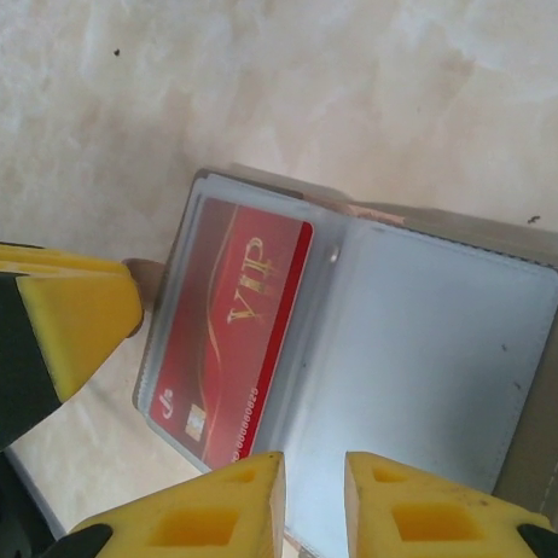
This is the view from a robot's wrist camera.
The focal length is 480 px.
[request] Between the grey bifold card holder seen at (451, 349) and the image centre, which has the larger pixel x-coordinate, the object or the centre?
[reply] the object
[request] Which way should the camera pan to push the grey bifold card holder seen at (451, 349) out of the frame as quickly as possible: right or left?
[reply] left
